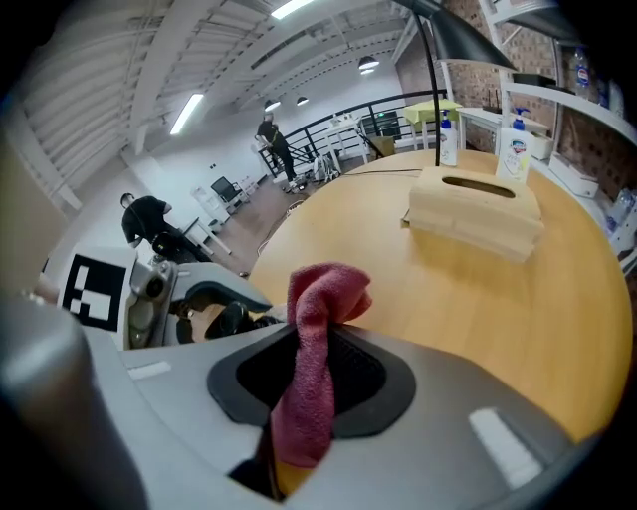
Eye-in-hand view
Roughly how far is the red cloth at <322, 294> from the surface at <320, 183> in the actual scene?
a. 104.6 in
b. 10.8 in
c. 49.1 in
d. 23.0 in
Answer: a. 104.6 in
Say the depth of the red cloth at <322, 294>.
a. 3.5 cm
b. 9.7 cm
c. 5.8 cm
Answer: b. 9.7 cm
